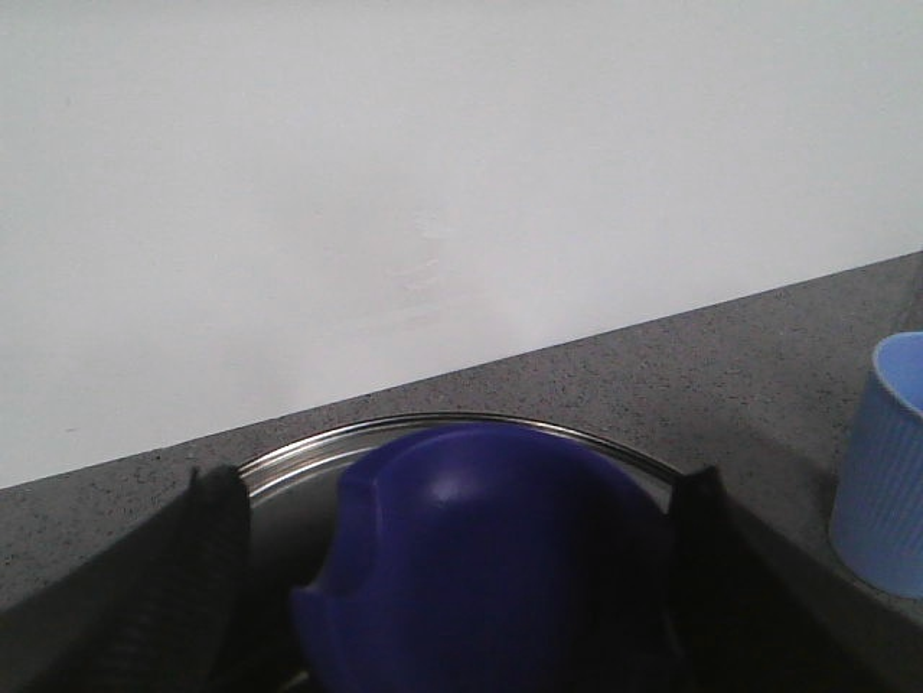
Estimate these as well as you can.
Query: How far is the pale blue ribbed cup near (876, 523) in front of your fingers, counting only the direction they point?
Result: 17.1 cm
Query: what sideways move puts the gripper in line with the pale blue ribbed cup near (876, 523)?
Result: right: 18.9 cm
Query: How much up-down offset separates the pale blue ribbed cup near (876, 523) from the TCP's approach line in the tool frame?
Result: down: 12.8 cm
